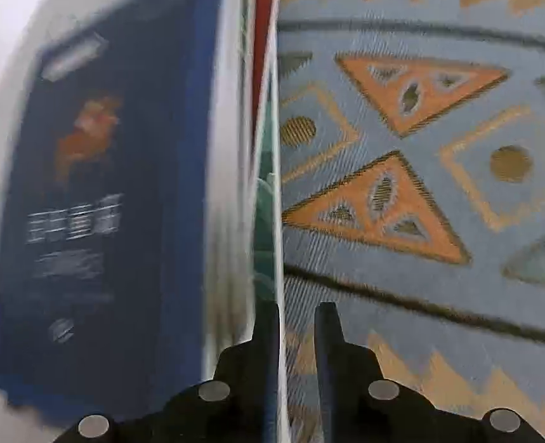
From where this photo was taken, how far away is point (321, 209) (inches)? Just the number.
6.1
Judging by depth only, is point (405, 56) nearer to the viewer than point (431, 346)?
No
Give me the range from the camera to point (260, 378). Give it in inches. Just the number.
3.4
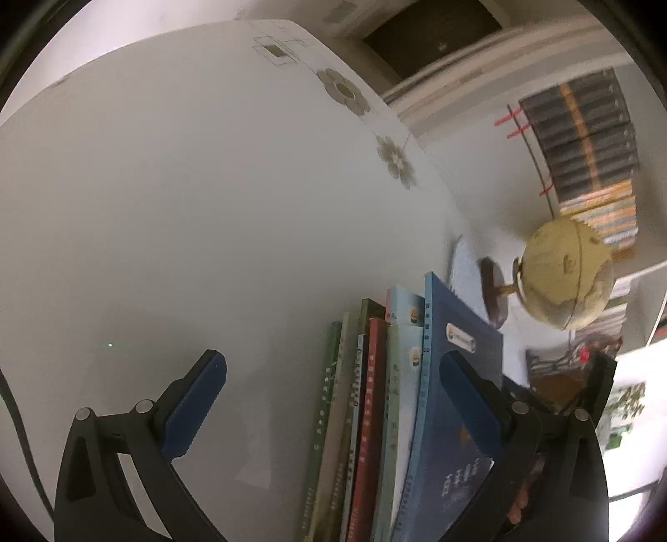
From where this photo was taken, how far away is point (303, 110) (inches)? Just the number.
7.9
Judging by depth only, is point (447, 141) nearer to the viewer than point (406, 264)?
No
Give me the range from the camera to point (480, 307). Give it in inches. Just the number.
14.0
